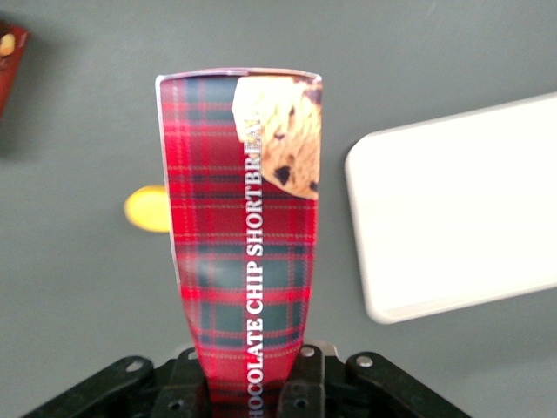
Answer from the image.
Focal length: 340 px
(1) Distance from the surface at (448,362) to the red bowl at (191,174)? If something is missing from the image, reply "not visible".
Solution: not visible
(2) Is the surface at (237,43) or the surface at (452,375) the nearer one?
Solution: It's the surface at (237,43).
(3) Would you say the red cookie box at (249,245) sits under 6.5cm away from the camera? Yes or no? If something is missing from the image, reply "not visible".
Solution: no
